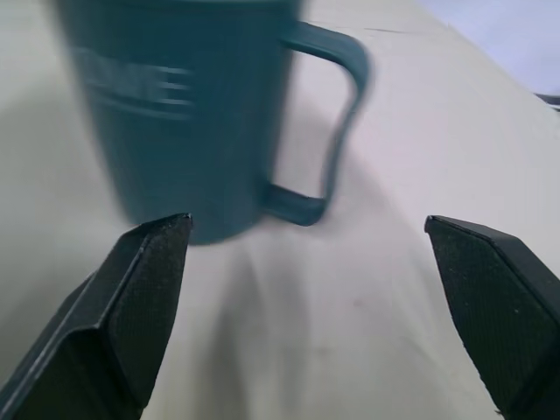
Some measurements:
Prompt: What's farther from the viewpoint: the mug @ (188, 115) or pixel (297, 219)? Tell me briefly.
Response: Between the mug @ (188, 115) and pixel (297, 219), the one lying at greater depth is pixel (297, 219).

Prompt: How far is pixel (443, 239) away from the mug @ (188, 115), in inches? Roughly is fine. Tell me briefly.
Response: The distance from pixel (443, 239) to the mug @ (188, 115) is 3 in.

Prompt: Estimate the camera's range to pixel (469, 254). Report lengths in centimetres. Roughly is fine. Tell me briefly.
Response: The estimated depth of pixel (469, 254) from the camera is 8 cm.

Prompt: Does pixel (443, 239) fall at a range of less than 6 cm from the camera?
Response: No.

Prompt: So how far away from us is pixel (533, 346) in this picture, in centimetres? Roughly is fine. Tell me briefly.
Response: From where the picture was taken, pixel (533, 346) is about 6 cm away.

